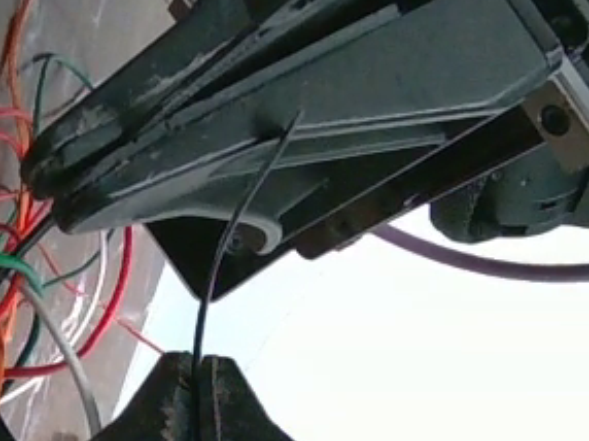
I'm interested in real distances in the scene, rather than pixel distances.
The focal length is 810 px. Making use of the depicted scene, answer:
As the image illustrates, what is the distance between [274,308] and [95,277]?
0.793ft

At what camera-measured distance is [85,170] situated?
0.323 feet

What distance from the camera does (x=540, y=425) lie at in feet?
2.032

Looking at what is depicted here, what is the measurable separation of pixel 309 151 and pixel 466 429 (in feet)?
1.781

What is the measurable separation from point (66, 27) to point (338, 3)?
16.7 centimetres

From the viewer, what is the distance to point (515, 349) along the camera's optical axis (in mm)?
630

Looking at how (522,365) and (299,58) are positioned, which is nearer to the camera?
(299,58)

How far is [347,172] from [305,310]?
48.2cm

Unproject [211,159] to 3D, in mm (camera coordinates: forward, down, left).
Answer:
(105, -8, 11)

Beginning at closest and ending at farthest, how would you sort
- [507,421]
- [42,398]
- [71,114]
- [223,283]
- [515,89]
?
[71,114], [515,89], [223,283], [42,398], [507,421]

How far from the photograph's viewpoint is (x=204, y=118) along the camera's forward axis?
0.346 feet

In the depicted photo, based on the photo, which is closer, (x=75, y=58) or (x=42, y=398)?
(x=75, y=58)

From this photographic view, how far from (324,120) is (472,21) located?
33 mm

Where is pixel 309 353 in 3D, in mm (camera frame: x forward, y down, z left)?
(644, 106, -11)

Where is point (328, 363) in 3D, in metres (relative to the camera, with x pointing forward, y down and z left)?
(0.642, 0.114, -0.026)

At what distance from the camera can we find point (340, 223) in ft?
0.644

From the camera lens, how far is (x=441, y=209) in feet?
0.885

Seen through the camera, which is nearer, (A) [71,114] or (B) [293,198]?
(A) [71,114]

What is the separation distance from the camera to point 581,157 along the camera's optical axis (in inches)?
5.85

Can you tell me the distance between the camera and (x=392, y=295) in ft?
2.123

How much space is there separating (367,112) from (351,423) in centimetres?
54.7

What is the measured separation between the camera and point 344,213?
0.633 feet

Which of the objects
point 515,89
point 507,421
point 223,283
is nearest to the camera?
point 515,89
